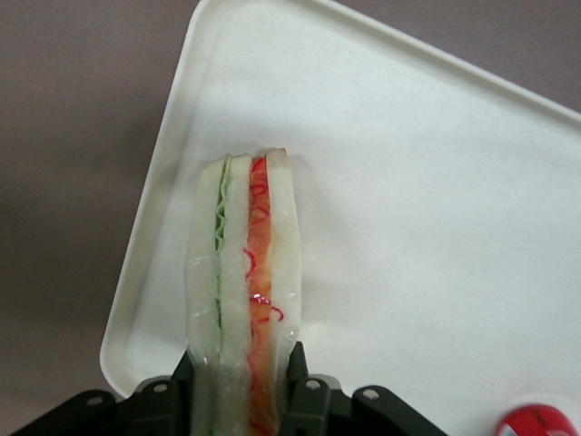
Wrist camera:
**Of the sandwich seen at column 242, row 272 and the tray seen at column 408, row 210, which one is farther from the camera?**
the tray

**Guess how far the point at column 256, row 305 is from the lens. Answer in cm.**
14.8 cm

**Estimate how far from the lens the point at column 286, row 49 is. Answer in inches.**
7.1 in

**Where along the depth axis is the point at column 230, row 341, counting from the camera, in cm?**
14.0 cm

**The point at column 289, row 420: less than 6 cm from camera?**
nope

